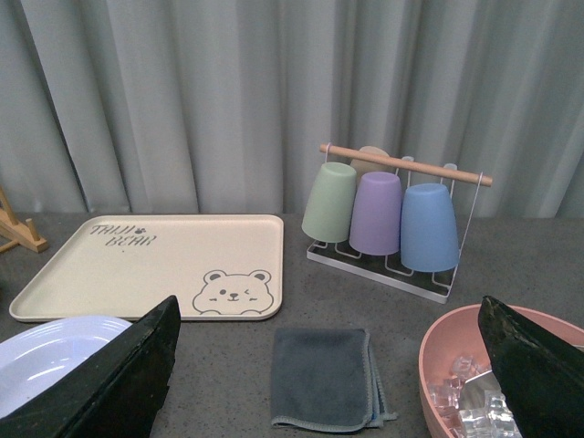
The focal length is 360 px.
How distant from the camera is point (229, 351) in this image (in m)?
0.447

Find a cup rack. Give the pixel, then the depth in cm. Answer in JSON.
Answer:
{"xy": [420, 167], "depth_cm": 50.3}

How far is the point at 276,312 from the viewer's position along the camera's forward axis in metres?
0.503

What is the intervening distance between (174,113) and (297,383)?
1.624 ft

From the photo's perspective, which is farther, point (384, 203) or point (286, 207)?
point (286, 207)

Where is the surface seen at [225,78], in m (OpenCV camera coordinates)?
(-0.112, -0.243, 0.608)

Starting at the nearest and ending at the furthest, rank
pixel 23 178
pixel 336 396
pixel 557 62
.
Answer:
1. pixel 336 396
2. pixel 557 62
3. pixel 23 178

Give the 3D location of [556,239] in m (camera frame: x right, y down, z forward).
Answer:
(0.483, 0.029, 0.660)

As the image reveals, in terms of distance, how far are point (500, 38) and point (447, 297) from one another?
45.3cm

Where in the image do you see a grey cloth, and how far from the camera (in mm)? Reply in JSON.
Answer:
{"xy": [324, 378], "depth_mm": 403}

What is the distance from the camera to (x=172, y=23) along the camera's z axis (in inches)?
22.81

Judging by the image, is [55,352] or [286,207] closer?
[55,352]

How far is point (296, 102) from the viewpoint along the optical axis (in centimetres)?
66.5

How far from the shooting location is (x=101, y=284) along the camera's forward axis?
55.9cm

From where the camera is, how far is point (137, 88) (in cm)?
60.9

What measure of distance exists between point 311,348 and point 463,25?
55.2 cm

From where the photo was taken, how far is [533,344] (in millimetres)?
81

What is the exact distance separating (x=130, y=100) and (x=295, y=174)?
12.81 inches

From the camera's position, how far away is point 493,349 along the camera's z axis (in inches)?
3.69
